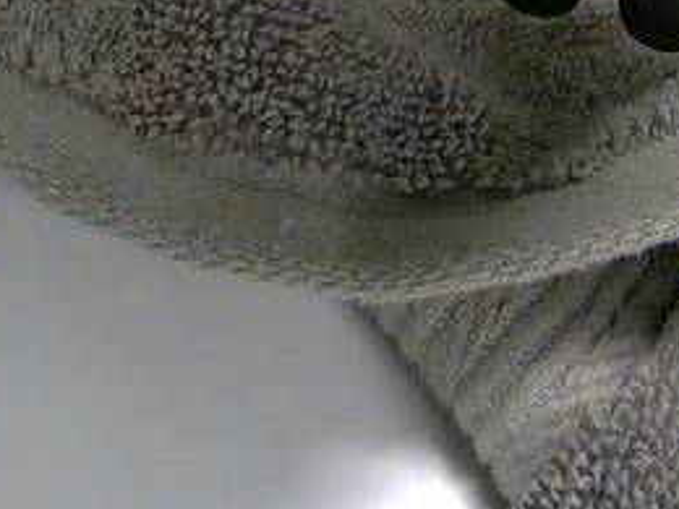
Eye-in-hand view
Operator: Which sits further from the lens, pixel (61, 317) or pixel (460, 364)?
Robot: Pixel (460, 364)
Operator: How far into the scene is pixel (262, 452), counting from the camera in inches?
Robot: 4.7 inches
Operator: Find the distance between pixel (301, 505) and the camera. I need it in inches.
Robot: 4.7 inches
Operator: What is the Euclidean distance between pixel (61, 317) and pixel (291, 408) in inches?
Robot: 1.1 inches
